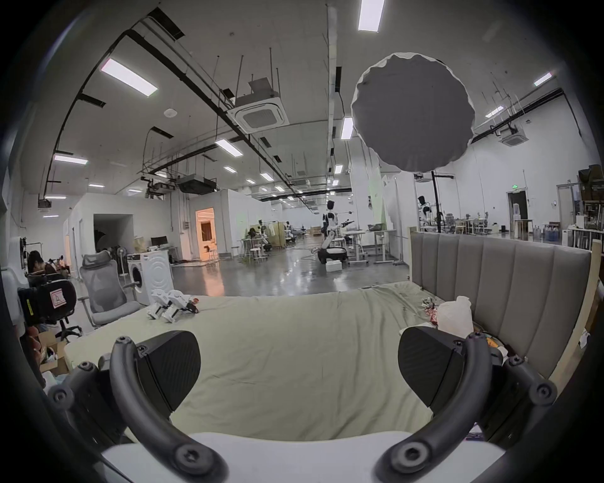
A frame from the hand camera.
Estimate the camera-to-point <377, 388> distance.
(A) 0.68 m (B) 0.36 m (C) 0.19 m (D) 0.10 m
B
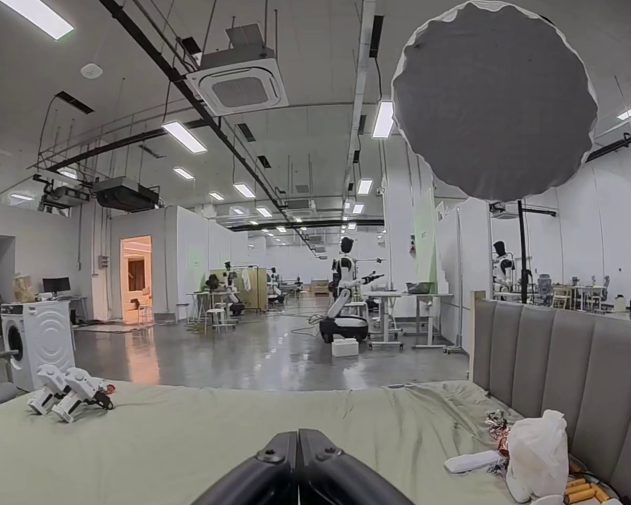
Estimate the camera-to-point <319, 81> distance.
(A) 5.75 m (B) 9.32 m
A
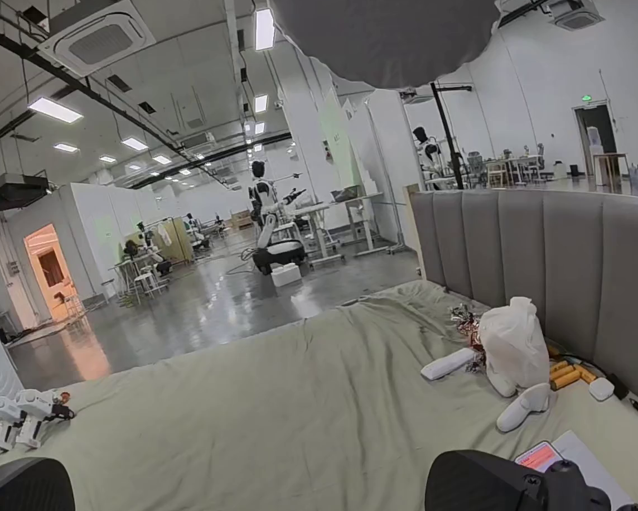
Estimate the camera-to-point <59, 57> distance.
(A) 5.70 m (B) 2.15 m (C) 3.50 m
B
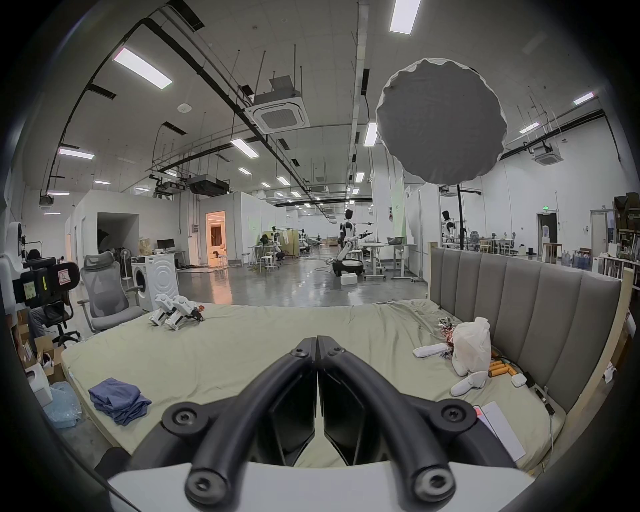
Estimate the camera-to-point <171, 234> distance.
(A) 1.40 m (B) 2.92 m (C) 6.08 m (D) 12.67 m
C
